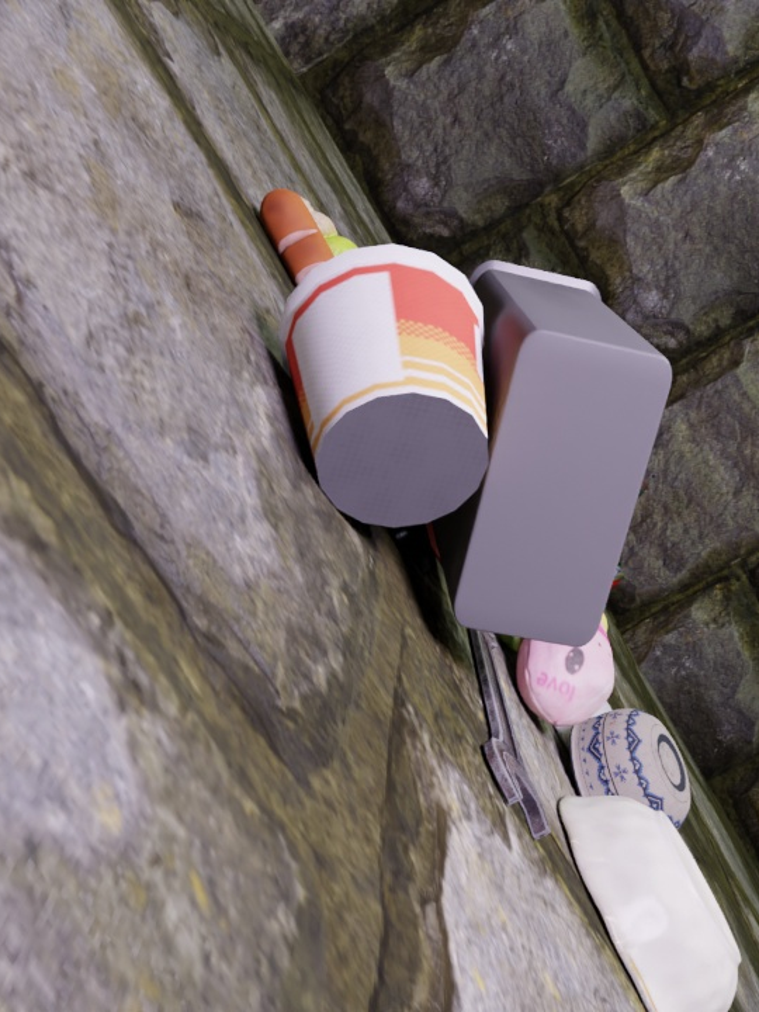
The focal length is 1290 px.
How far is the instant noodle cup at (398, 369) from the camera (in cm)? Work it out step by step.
Endpoints: (387, 244), (387, 528)
Real span ≈ 16.2 cm
Span in the image = 528 − 244 = 284 px
Depth = focal length × real span ÷ span in the image = 1290 × 16.2 ÷ 284 = 73.6 cm
